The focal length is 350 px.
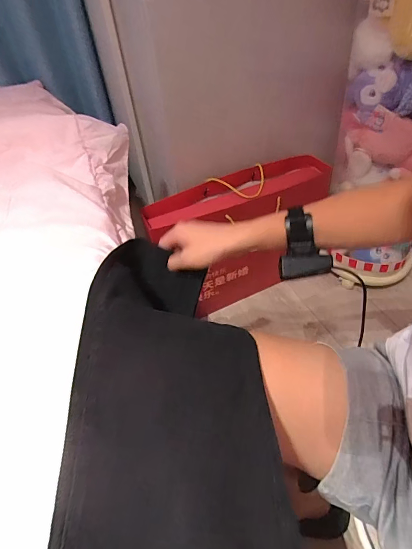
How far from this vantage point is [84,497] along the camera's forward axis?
0.296m

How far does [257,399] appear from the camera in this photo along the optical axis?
36.0 cm

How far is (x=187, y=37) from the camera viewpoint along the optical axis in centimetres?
76.0

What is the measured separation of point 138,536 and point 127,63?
98.9 cm

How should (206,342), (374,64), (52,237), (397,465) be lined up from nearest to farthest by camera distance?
(206,342) < (397,465) < (52,237) < (374,64)

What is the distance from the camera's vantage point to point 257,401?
0.358 m

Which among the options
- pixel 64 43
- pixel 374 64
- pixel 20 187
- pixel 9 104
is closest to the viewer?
pixel 20 187

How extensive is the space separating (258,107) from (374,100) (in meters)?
0.370

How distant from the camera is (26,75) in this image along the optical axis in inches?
47.48

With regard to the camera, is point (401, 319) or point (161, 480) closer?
point (161, 480)

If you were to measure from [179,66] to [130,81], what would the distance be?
17.9cm

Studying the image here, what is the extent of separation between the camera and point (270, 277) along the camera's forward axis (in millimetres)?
1042

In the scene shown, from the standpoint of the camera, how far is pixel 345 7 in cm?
83.9

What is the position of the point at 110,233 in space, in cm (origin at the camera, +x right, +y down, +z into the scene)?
(-14.4, -6.6, 54.9)

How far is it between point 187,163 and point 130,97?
26.6cm

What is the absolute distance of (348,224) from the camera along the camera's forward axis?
1.464 ft

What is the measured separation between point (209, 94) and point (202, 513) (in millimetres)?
939

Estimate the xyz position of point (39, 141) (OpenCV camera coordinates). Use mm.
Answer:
(-319, -262, 683)

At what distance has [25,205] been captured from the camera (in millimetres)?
589

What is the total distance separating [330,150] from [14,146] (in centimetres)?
95.8

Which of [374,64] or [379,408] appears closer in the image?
[379,408]

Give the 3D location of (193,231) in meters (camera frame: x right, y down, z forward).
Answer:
(-0.016, -0.065, 0.507)

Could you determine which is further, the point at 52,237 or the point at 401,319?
the point at 401,319
